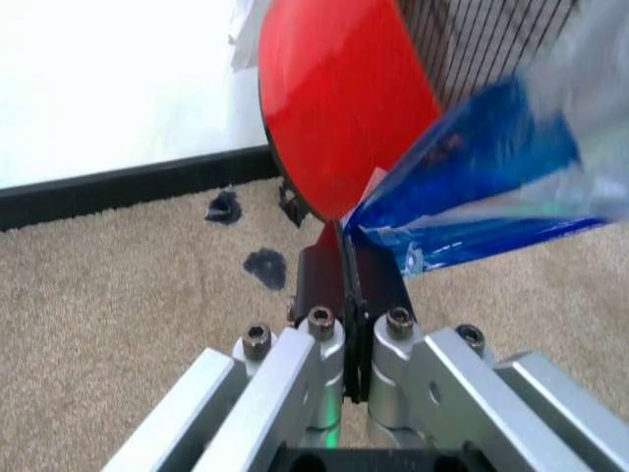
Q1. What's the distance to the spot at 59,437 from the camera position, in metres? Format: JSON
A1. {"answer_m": 0.320}

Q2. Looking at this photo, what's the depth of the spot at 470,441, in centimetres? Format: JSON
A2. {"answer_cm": 6.5}

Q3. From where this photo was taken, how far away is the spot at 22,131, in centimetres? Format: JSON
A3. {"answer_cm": 37.1}

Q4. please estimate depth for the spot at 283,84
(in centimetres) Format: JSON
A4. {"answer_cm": 20.9}

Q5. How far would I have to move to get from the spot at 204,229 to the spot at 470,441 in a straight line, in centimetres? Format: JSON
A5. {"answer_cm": 45.1}

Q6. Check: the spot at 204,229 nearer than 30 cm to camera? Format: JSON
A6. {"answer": false}

